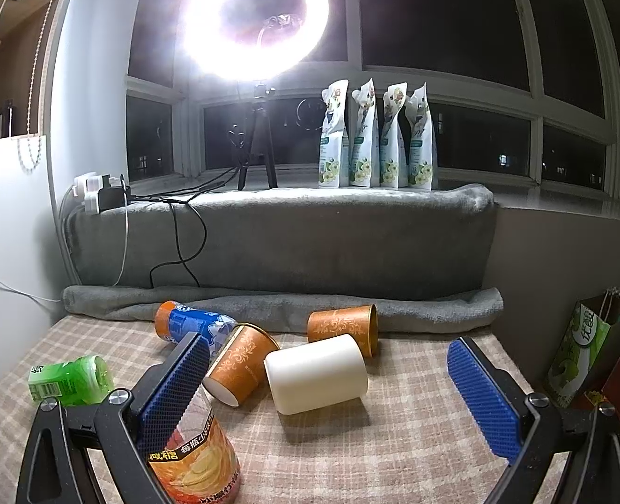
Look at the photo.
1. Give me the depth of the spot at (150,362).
0.350 meters
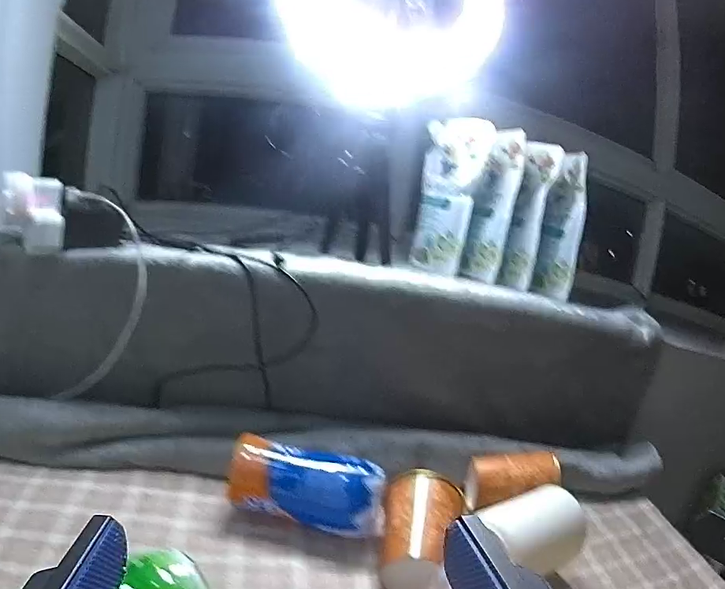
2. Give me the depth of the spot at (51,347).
0.402 meters
